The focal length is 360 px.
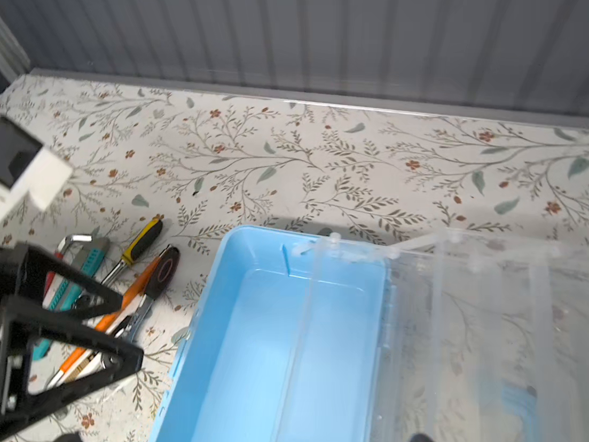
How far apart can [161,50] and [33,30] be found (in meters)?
0.300

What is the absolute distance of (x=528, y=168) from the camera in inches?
17.62

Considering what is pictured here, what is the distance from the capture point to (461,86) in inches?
20.62

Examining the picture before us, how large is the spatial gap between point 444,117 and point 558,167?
0.439ft

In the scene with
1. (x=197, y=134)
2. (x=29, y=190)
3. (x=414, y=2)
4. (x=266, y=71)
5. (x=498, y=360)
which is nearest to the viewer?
(x=29, y=190)

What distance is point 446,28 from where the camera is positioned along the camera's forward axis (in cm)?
47.4

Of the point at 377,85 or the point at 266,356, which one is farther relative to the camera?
the point at 377,85

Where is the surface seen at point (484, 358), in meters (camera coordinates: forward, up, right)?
(0.338, -0.116, 0.164)

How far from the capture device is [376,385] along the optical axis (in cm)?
31.3

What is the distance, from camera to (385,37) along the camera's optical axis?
0.501m

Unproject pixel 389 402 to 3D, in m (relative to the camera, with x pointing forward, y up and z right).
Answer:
(0.322, -0.151, 0.081)

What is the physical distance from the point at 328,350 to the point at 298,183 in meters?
0.206

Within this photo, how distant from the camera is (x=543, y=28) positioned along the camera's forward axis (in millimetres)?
447

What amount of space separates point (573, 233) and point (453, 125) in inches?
6.92

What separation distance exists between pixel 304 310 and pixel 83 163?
0.423 meters

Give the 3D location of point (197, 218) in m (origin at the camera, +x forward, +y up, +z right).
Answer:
(0.457, 0.003, -0.130)

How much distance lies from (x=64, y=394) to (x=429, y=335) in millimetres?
306

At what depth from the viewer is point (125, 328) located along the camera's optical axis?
371 millimetres

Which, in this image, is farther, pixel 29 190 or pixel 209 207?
pixel 209 207

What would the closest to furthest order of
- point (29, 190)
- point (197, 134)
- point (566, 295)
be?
point (29, 190)
point (566, 295)
point (197, 134)

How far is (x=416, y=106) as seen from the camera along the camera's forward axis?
0.527 metres

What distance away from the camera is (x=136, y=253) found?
0.421 metres

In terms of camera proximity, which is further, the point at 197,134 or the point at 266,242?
the point at 197,134
